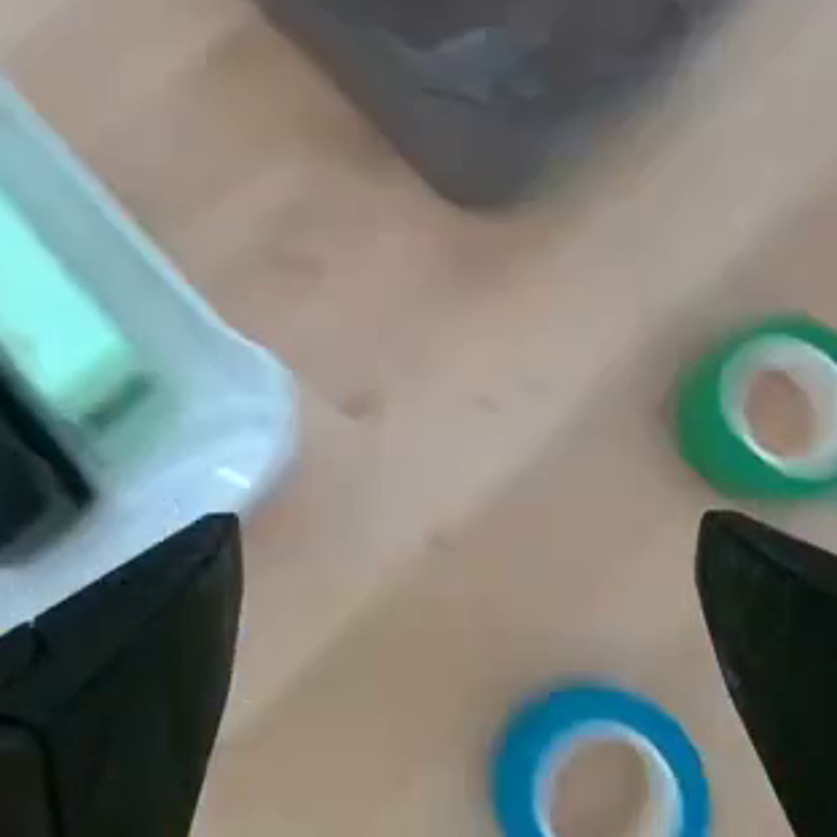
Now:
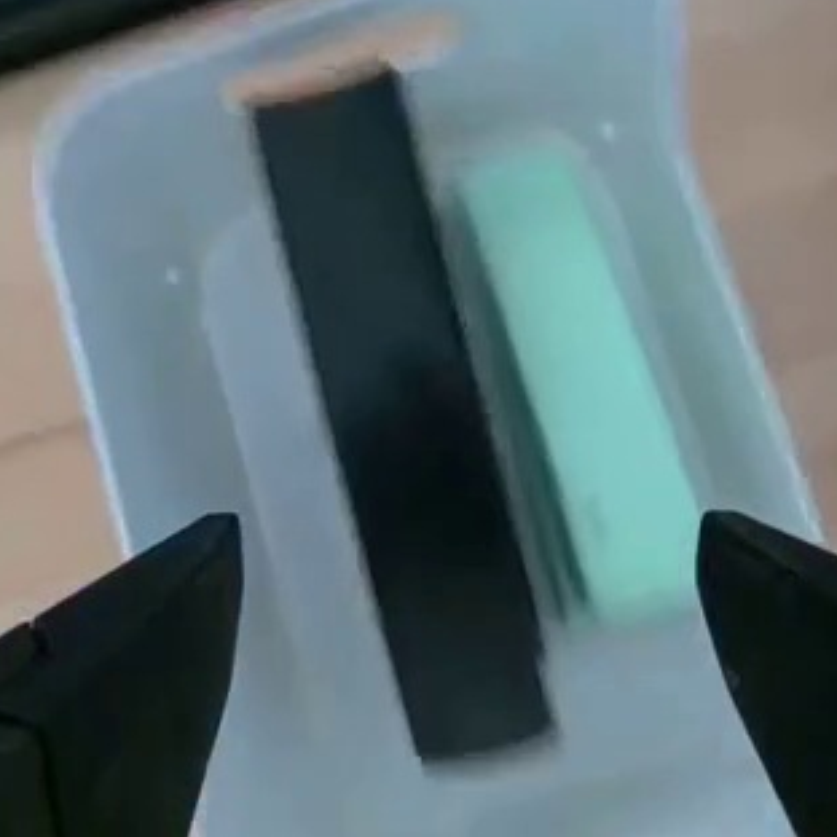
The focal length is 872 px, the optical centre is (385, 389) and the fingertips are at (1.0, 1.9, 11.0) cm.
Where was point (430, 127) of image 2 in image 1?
out of view
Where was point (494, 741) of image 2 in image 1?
[9, 533]
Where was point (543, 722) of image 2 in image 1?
[50, 500]
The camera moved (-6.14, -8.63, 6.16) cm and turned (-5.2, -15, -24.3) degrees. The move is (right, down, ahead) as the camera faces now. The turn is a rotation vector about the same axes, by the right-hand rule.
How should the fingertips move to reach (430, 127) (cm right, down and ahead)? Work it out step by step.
Same point in image 1: out of view, so can't triangulate
Estimated depth ≈ 23.5 cm
Right of the camera = (x - centre x) * depth / focal length = (430 - 385) * 23.5 / 872 = 1.2 cm
Down from the camera = (y - centre y) * depth / focal length = (127 - 389) * 23.5 / 872 = -7.1 cm
Offset = (right, down, depth) - fingertips = (1.2, -7.1, 23.5) - (1.0, 1.9, 11.0) = (0.2, -9.0, 12.5) cm
If I closed now, would that point be between the fingertips? no
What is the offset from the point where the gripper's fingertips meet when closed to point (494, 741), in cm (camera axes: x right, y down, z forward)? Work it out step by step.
Same point in image 1: (9, 533)
Lens distortion: small
Without the rotation = (9, 533) rotated by (5.2, 15, 24.3) degrees = (245, 339)
Shift in y = 339 - 741 = -402 px
Pixels from centre = 339 - 389 = -50 px
Depth = (focal length * move down - pixels from centre * move ahead) / shift = (872 * (-8.63) - (-50) * 6.16) / (-402) = (-7525.36 - (-308)) / (-402) = -7217.36 / (-402) = 18.0 cm
Right of the camera = (x - centre x) * depth / focal length = (494 - 385) * 18.0 / 872 = 2.2 cm
Down from the camera = (y - centre y) * depth / focal length = (741 - 389) * 18.0 / 872 = 7.3 cm
Offset = (right, down, depth) - fingertips = (2.2, 7.3, 18.0) - (1.0, 1.9, 11.0) = (1.2, 5.4, 7.0) cm
If I closed now, would that point be between the fingertips? no
